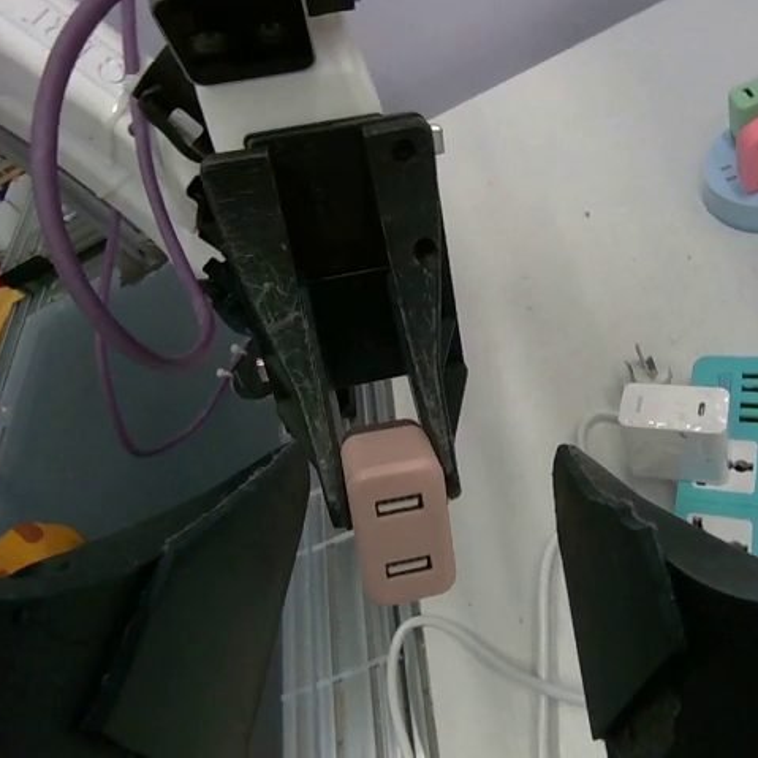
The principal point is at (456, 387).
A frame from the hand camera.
From the spot where the gripper fingertips meet, where is the pinkish-brown USB adapter? I want three numbers in metres, along the camera axes x right, y down, z forward.
[-0.010, 0.006, 0.012]
What is the vector from the point where the gripper's fingertips close together to the white charger? Camera axes: x right, y down, z forward. Unit: metres.
[0.119, 0.003, 0.171]
Tell me where the teal power strip is, measured from the fingertips: x, y, z in metres, camera axes x right, y down, z forward.
[0.159, 0.051, 0.192]
